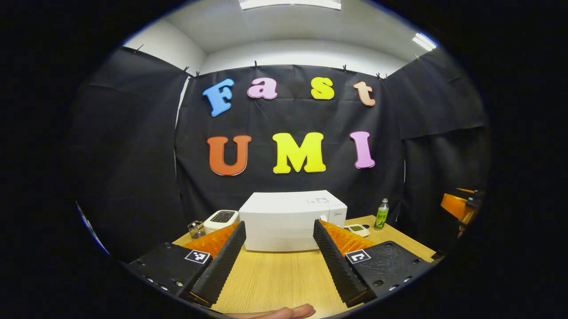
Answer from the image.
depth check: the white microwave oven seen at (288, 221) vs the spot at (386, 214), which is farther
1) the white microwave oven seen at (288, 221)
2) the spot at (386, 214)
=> 2)
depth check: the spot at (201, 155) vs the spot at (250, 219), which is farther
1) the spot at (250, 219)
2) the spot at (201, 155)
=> 2)
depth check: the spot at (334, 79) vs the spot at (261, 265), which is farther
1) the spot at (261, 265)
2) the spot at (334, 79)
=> 2)
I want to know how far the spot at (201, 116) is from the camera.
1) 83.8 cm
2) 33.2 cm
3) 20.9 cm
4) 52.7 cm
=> 1)
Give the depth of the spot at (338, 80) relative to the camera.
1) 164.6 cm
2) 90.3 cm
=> 2)
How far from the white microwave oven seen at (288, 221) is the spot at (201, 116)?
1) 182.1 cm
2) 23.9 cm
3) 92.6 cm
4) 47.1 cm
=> 3)
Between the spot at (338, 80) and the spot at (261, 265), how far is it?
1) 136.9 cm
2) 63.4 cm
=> 1)
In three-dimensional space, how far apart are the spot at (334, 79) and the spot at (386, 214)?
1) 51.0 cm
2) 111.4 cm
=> 2)
